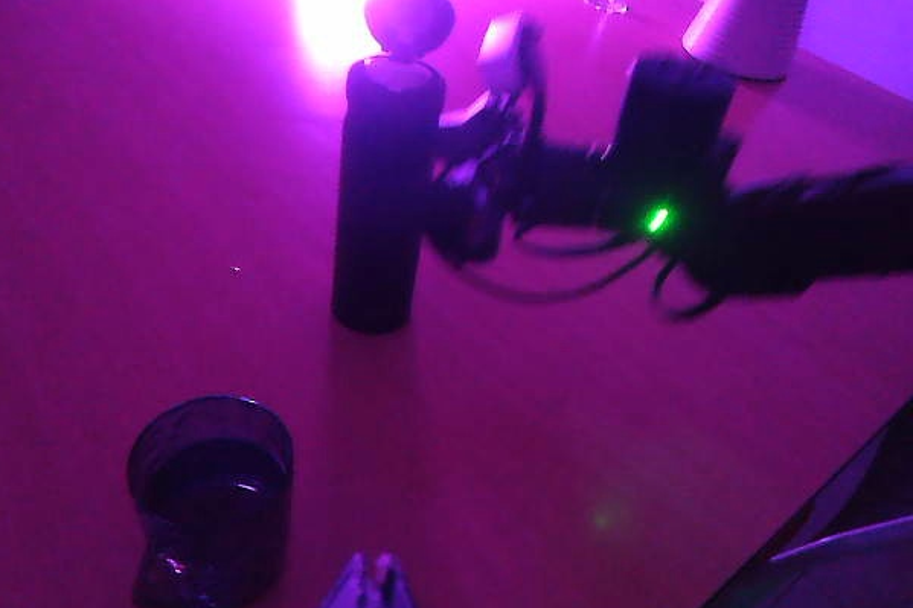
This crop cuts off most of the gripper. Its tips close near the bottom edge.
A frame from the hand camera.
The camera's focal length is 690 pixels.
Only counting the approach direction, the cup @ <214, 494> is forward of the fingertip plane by 234 mm.
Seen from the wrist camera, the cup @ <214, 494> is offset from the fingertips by 124 mm left.
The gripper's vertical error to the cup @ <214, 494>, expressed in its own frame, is 213 mm down.
